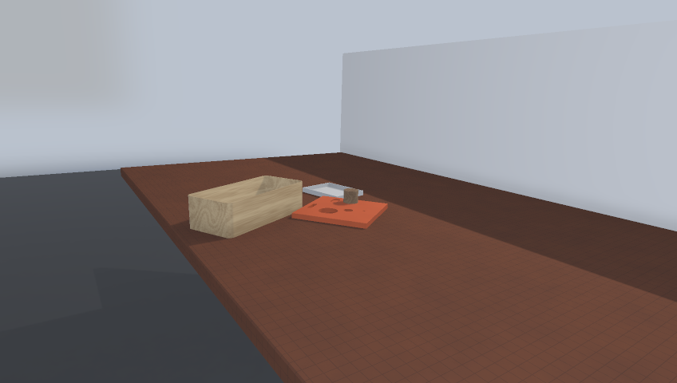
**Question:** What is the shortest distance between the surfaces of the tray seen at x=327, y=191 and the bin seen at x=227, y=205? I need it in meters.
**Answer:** 0.11

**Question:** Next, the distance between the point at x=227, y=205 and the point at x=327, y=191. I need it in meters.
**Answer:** 0.43

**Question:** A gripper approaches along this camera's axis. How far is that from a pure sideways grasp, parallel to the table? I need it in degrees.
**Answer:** 14

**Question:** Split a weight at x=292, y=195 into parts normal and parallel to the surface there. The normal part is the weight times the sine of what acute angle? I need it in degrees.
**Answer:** 0

